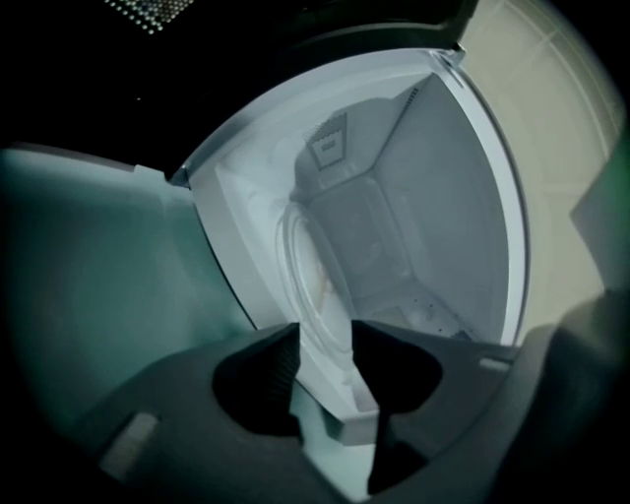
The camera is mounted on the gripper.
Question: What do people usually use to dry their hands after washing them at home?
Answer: A towel

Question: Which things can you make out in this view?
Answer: I can see dark gripper fingers, a pale open compartment with a round plate-like shape inside, and a light tiled surface.

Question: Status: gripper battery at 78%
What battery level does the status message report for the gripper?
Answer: The gripper battery is at 78%.

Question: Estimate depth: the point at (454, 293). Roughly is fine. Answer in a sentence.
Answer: The point at (454, 293) lies at roughly 7 in from the camera.

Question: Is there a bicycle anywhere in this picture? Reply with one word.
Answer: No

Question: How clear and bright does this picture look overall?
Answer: It looks rather soft and hazy, with dark edges and a paler middle.

